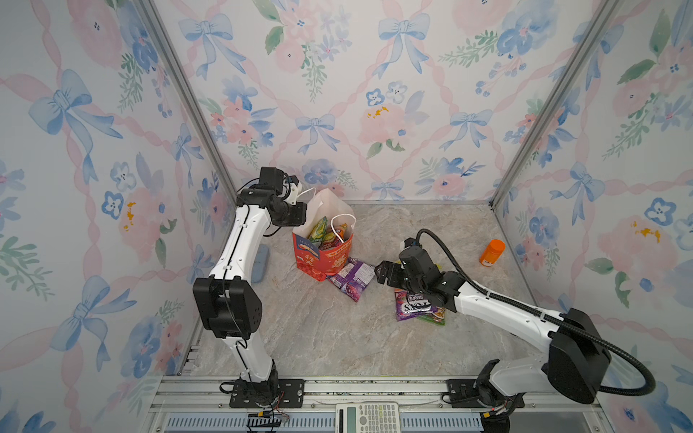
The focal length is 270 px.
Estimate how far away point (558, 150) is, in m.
0.90
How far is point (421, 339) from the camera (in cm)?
85.4
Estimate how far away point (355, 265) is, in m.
0.97
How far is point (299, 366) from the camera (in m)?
0.80
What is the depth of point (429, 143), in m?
1.04
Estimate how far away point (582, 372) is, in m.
0.42
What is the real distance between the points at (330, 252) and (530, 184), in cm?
82.6
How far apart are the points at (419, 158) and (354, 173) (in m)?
0.27
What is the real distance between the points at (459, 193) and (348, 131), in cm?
60.0
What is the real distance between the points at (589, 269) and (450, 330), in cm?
42.8
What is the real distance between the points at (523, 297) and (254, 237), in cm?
92.8
